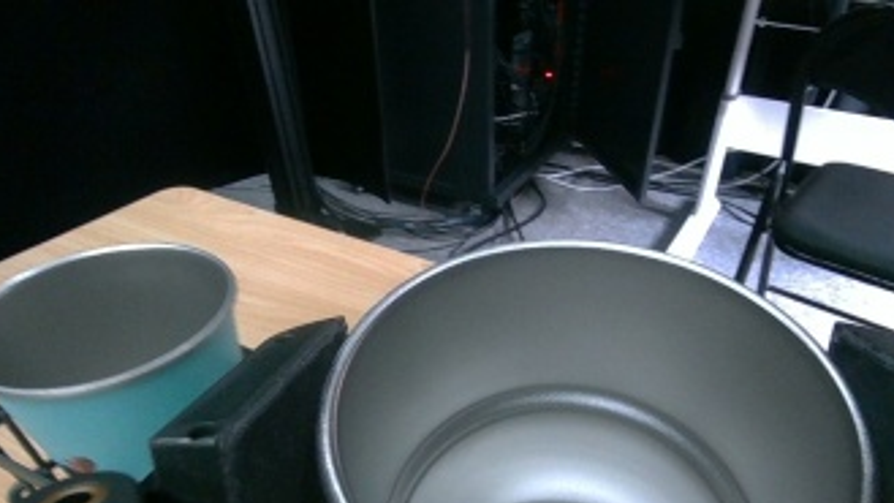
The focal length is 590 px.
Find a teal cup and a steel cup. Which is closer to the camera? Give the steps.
Teal cup: at (96, 354), depth ~ 24.0 cm
Steel cup: at (588, 449), depth ~ 13.0 cm
Compare the depths: 13.0 < 24.0
Answer: steel cup
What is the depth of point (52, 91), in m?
1.090
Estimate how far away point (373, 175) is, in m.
1.633
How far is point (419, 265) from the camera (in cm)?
51.9
